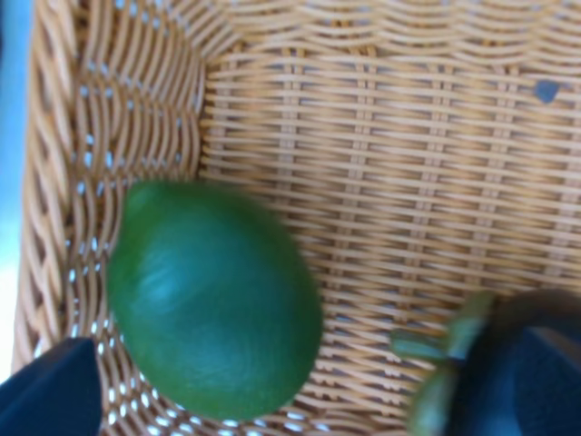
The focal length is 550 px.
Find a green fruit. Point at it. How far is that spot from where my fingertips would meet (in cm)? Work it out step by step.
Where the fingertips would meet: pixel (310, 362), depth ≈ 12.0 cm
Green fruit: pixel (214, 302), depth ≈ 14.2 cm
Ahead = object depth − fingertip depth = 14.2 − 12.0 = 2.2 cm
Right of the fingertips ≈ -2.4 cm
Down from the fingertips ≈ -1.0 cm
Distance = √(ahead² + right² + down²) = √(2.2² + (-2.4)² + (-1.0)²) = 3.4 cm
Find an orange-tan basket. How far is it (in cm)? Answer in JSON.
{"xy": [386, 123], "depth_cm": 19.3}
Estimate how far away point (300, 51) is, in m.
0.19
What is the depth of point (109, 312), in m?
0.17
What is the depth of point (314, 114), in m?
0.20
